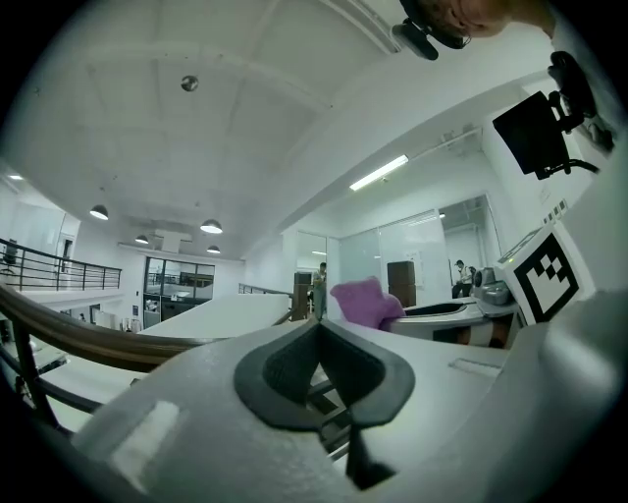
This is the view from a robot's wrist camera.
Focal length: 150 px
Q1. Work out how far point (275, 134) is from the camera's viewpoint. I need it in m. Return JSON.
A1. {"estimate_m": 2.23}

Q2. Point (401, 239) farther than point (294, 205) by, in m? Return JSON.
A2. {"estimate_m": 0.59}

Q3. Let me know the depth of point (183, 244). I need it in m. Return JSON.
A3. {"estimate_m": 4.94}

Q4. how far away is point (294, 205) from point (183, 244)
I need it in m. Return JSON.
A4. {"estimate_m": 5.97}

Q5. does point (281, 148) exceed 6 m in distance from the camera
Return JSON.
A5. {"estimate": false}

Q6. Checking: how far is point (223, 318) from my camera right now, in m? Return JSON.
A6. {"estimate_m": 1.40}

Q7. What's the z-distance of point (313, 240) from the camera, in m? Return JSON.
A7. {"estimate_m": 3.67}

